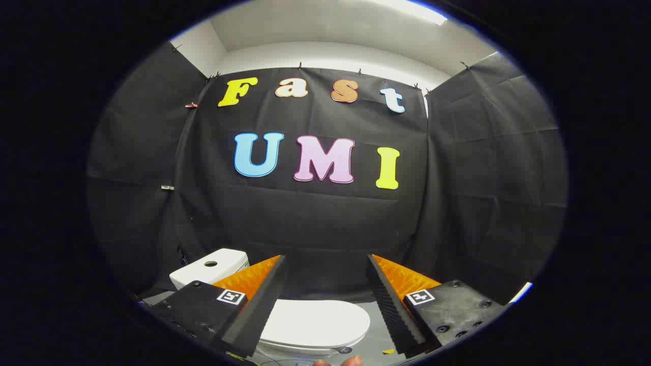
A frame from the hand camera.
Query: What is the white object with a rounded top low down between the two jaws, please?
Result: It looks like a white toilet with its lid down.
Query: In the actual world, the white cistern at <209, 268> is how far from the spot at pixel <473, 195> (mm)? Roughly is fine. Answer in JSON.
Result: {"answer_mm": 1253}
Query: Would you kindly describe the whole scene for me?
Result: A fisheye view shows a small area surrounded by black cloth, with colourful letters spelling "Fast UMI" on the back. A white toilet and its cistern are below the letters. Two gripper jaws with orange parts and printed black-and-white markers reach in from the bottom.
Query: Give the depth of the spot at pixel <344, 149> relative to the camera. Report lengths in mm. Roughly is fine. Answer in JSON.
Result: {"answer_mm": 990}
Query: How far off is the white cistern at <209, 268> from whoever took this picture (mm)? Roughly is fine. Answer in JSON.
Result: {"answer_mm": 377}
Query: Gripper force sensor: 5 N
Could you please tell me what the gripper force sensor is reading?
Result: The gripper force sensor is reading 5 N.
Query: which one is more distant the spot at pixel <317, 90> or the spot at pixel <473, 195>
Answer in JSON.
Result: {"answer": "spot at pixel <317, 90>"}
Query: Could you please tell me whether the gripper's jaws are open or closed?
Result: The gripper's jaws are open, with a clear gap between them.
